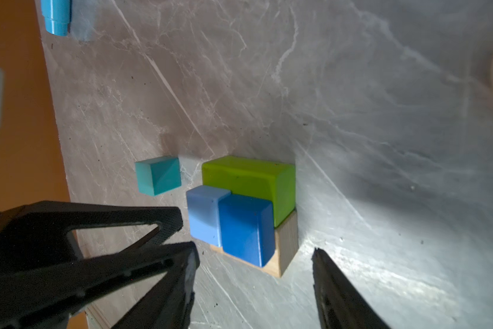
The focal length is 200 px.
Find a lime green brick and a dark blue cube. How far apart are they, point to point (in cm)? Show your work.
Lime green brick: pixel (246, 180), depth ≈ 12.2 cm
Dark blue cube: pixel (246, 229), depth ≈ 10.8 cm
Gap across the image ≈ 2.3 cm
Depth gap = 12.2 − 10.8 = 1.4 cm
Distance = √(gap across the image² + depth gap²) = √(2.3² + 1.4²) = 2.7 cm
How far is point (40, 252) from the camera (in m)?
0.105
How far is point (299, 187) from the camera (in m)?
0.135
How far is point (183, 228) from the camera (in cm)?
22.1
